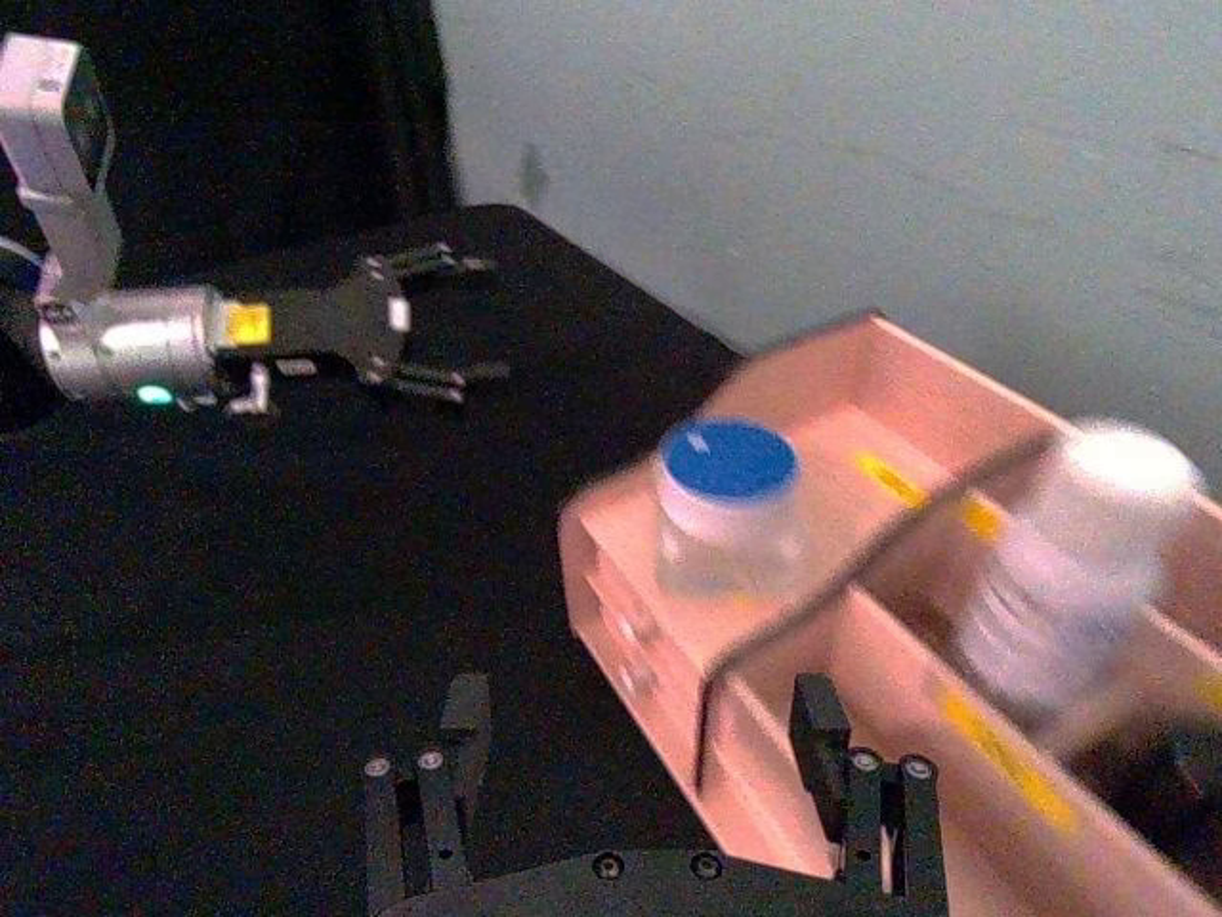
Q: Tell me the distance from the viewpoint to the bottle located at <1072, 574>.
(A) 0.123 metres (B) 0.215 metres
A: B
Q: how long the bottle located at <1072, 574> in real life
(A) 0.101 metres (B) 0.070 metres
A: A
